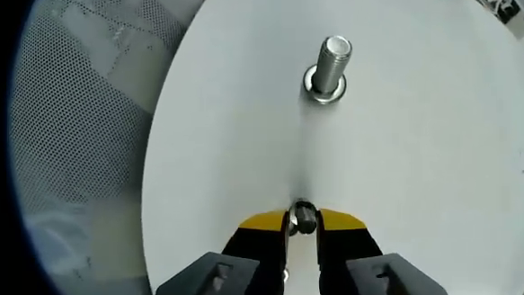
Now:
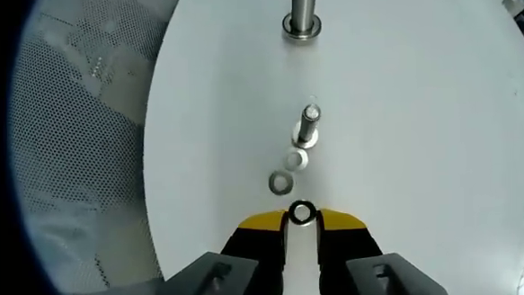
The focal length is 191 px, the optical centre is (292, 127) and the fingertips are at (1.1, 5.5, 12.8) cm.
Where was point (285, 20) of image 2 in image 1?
[307, 73]
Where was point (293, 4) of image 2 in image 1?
[319, 65]
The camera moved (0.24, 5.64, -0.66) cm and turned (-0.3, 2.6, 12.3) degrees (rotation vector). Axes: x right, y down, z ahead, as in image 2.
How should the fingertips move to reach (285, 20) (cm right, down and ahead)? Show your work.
Same point in image 1: (307, 73)
Lens distortion: too large to triangulate
Depth by eye: about 16.6 cm
Right of the camera: about -0.7 cm
Down from the camera: about -10.6 cm
From the fingertips = (right, down, depth) - fingertips = (-0.7, -10.6, 16.6) - (1.1, 5.5, 12.8) = (-1.8, -16.1, 3.8) cm
Would the fingertips close on that exact spot? no
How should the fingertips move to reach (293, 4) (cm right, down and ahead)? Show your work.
Same point in image 1: (319, 65)
Lens distortion: too large to triangulate
Depth by eye: about 13.4 cm
Right of the camera: about 0.0 cm
Down from the camera: about -10.3 cm
From the fingertips = (right, down, depth) - fingertips = (0.0, -10.3, 13.4) - (1.1, 5.5, 12.8) = (-1.1, -15.8, 0.6) cm
Would the fingertips close on that exact spot? no
